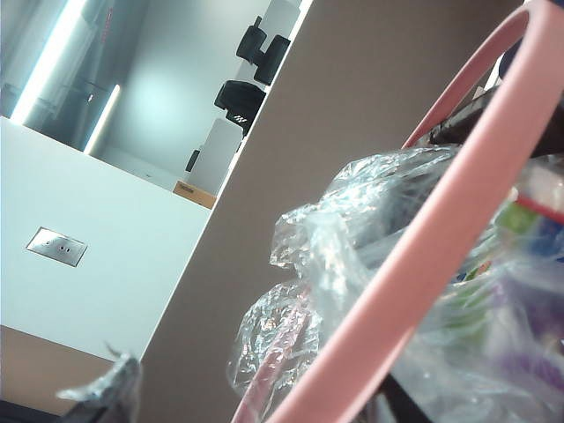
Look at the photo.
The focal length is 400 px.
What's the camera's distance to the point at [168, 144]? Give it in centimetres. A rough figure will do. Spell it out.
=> Five hundred seventy-six centimetres.
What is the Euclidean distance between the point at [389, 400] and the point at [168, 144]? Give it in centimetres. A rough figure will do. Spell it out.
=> Six hundred three centimetres.
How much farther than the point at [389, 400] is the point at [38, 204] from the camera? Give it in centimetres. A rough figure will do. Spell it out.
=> One hundred seventy-three centimetres.
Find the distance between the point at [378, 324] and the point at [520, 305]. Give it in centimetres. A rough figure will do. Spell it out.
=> Ten centimetres.
